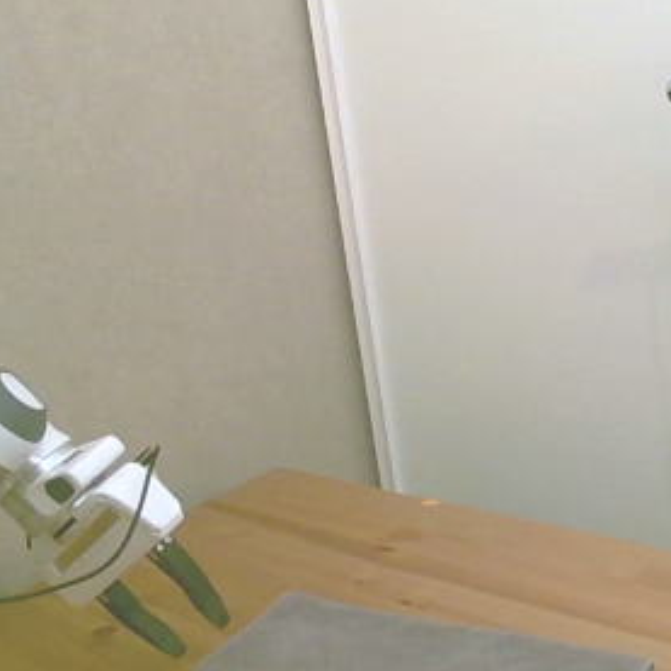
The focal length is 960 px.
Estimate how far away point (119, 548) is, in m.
0.88
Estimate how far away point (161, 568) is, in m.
0.88
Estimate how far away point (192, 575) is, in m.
0.88
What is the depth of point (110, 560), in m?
0.89
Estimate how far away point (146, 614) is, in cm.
94.1
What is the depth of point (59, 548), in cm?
91.7
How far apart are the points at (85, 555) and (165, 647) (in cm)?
12.2
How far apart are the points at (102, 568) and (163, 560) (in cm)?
7.3
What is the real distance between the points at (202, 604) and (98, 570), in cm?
11.0
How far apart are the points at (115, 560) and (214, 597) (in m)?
0.10
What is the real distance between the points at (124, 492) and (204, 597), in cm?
12.8
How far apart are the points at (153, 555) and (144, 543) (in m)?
0.02
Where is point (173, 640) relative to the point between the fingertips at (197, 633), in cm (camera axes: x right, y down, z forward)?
-2.9, 1.4, 2.3
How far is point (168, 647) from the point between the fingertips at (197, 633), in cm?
4.1
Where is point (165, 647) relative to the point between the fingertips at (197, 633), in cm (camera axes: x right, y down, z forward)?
-3.4, 1.8, 1.5
